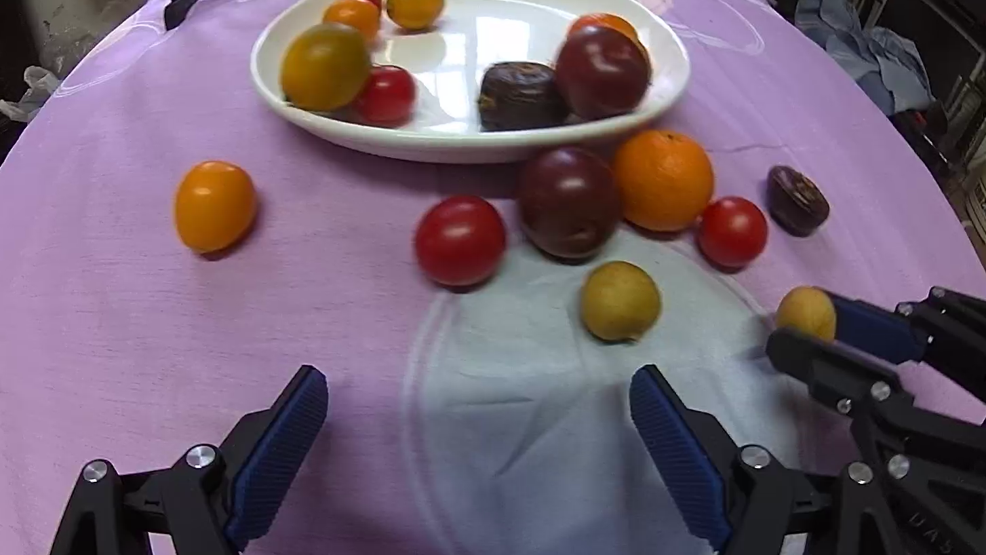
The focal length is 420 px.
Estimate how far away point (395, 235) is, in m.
0.161
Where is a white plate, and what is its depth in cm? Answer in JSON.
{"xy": [504, 11], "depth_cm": 27.1}
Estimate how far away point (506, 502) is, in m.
0.108
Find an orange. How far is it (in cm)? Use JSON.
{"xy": [662, 169], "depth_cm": 14.6}
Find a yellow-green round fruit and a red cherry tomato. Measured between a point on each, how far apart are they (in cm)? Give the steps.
Yellow-green round fruit: at (620, 298), depth ≈ 12.7 cm
Red cherry tomato: at (462, 234), depth ≈ 13.4 cm
Gap across the image ≈ 5.4 cm
Depth gap = 13.4 - 12.7 = 0.7 cm
Straight-line distance = √(gap across the image² + depth gap²) = √(5.4² + 0.7²) = 5.4 cm
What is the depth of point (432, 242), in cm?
13.4
